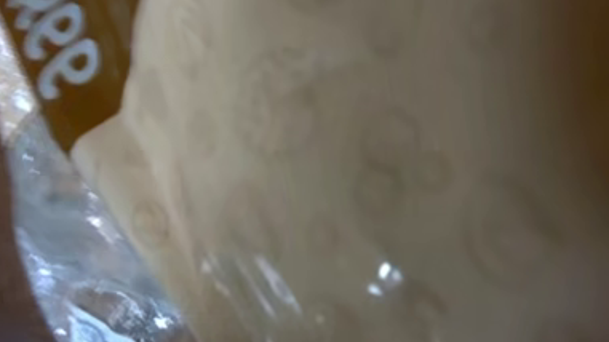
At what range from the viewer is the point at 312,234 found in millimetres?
84

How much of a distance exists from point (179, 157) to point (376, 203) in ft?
0.120

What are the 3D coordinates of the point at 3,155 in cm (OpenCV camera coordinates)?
(-13.2, -0.7, 22.1)

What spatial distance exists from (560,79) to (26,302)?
0.303 meters

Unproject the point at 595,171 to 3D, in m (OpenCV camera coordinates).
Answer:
(0.045, 0.000, 0.082)

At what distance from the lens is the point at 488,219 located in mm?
82

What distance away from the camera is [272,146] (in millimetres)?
85

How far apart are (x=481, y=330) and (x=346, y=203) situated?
0.091 feet

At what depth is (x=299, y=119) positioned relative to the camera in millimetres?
84

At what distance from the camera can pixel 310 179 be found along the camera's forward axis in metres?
0.084

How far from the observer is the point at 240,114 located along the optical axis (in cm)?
8.7

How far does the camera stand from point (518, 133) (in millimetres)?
81

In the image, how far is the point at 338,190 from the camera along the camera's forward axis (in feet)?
0.271

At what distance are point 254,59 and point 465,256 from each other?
46 mm

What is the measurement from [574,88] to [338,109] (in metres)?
0.036

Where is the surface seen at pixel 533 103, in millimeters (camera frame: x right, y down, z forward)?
(35, -10, 80)

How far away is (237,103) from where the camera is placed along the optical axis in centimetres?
8.7
